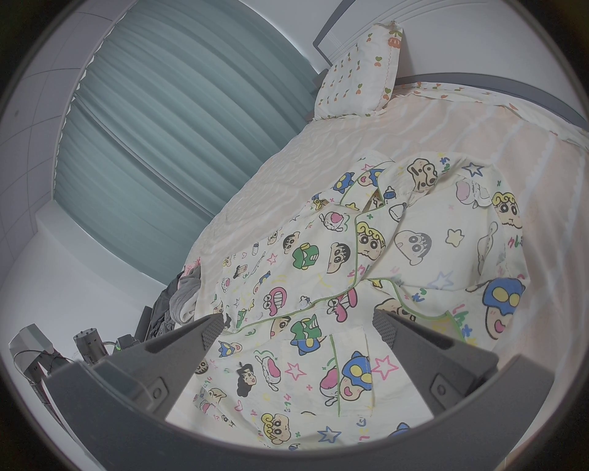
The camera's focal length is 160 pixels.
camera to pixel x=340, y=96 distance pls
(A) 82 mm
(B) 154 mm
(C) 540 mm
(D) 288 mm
C
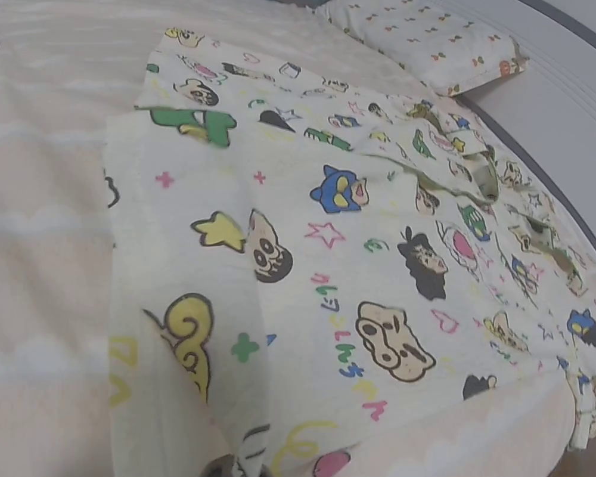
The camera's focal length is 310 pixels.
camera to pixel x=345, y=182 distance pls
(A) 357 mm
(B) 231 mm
B
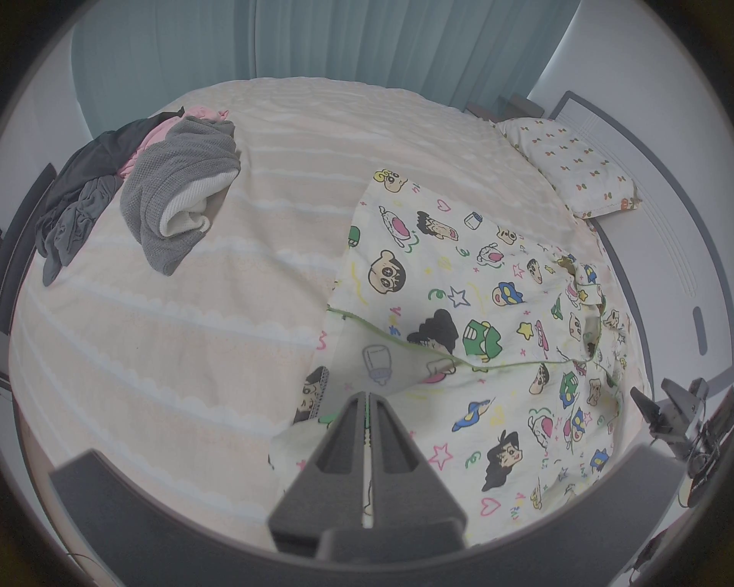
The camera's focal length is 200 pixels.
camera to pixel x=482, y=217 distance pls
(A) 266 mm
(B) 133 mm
A
